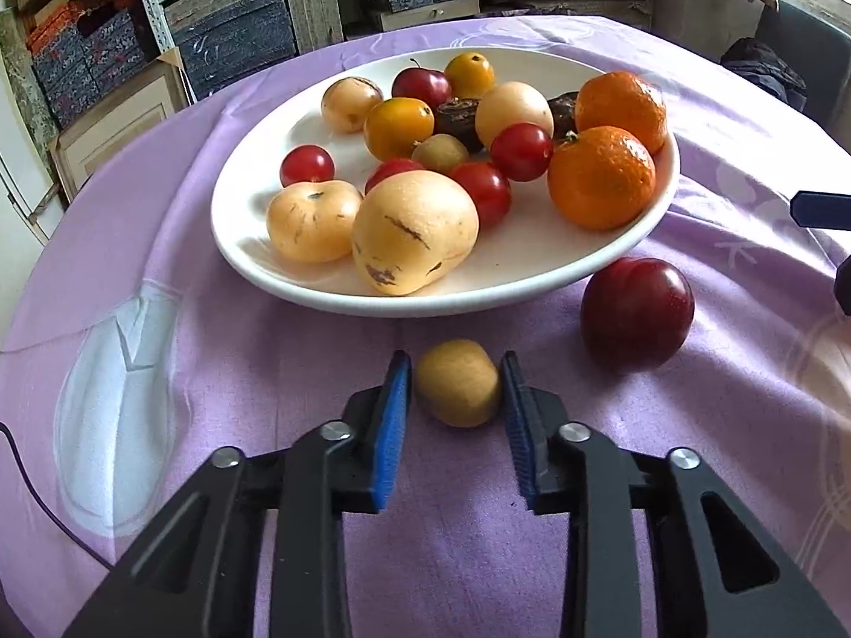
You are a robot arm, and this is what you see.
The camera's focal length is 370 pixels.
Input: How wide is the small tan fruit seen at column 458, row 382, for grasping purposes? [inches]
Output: 1 inch
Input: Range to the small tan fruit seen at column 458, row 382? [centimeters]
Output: 10 centimeters
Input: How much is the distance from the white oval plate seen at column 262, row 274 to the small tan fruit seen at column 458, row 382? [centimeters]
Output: 8 centimeters
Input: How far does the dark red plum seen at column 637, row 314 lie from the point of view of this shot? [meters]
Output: 0.10 meters
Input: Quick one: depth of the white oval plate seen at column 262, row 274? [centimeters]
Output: 12 centimeters
